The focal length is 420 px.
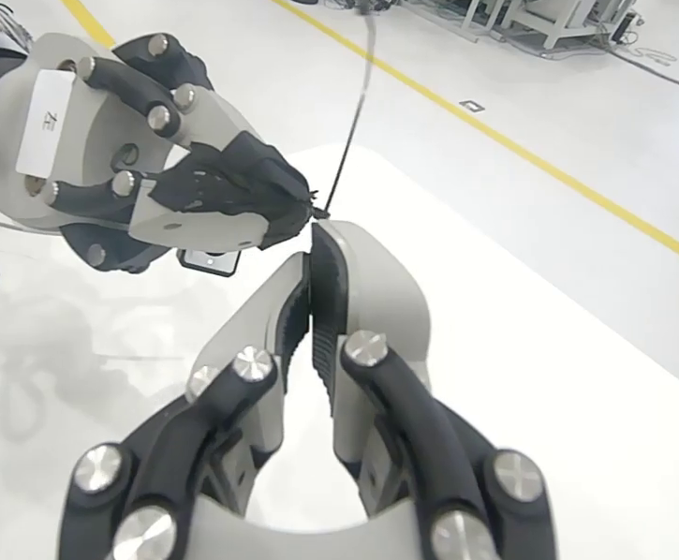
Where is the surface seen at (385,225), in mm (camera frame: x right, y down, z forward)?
(51, -66, 487)

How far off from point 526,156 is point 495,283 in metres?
1.989

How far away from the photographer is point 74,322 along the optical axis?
313mm

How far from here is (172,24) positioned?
7.858ft

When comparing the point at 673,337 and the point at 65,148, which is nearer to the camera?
the point at 65,148

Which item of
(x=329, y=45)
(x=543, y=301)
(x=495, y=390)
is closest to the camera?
(x=495, y=390)

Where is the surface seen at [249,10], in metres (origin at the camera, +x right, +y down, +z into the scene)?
(-0.656, -1.957, 2.814)

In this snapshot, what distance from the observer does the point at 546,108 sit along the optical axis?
8.693ft

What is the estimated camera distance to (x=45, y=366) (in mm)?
287

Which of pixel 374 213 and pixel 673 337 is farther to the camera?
pixel 673 337

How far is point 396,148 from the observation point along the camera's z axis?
197.6cm

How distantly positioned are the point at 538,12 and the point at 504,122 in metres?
1.720

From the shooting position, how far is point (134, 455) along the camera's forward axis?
72mm

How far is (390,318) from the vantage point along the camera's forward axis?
0.328ft

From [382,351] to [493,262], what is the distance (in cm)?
42.6

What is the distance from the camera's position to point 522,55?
3227 mm

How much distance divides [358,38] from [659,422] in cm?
310.8
